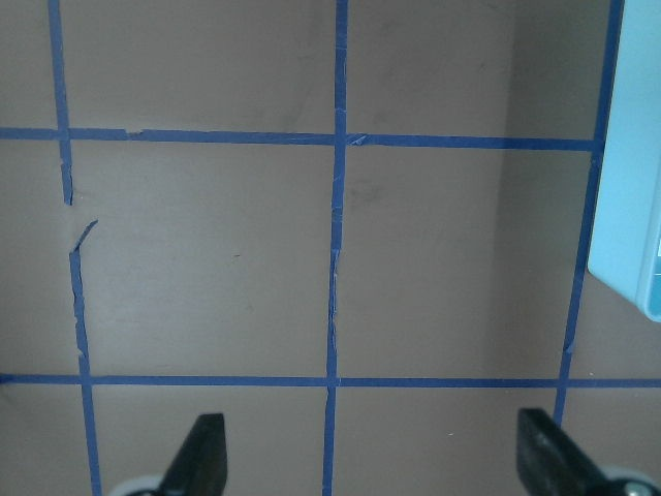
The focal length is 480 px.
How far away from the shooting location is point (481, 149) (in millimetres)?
442

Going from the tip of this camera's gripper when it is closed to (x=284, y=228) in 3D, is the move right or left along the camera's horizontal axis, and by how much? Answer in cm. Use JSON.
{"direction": "left", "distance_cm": 5.7}

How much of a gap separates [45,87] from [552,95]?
1.473 feet

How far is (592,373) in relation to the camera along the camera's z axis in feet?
1.629

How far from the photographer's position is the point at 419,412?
501mm

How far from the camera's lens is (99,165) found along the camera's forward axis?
1.427 feet

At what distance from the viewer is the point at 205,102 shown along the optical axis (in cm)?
42.6

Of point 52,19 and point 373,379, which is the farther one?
point 373,379

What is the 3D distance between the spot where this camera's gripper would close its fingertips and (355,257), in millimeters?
305

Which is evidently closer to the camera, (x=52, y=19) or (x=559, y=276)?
(x=52, y=19)

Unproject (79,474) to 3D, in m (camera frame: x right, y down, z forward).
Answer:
(-0.269, 0.240, 0.506)

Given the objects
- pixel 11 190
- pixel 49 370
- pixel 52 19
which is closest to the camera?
pixel 52 19

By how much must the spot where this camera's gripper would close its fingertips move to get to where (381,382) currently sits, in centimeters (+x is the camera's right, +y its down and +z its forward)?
(3.8, 8.0, 33.1)

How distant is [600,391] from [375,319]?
25.2 centimetres

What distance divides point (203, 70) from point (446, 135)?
223 mm

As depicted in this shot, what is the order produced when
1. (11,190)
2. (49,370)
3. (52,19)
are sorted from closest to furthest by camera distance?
1. (52,19)
2. (11,190)
3. (49,370)

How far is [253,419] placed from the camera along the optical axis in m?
0.497

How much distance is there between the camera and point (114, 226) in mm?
448

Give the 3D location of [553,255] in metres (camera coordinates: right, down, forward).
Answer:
(0.214, 0.007, 0.467)

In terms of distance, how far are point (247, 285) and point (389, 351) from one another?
157 mm

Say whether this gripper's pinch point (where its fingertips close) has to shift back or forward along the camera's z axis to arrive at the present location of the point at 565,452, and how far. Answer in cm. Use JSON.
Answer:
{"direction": "back", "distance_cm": 4.2}

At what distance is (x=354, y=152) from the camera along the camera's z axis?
0.439 metres

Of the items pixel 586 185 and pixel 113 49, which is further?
pixel 586 185

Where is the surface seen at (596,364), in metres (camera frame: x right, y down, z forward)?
(0.272, 0.120, 0.494)

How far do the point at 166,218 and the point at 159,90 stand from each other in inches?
4.49

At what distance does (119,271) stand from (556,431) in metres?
0.423

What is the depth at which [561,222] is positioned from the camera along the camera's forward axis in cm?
46.0
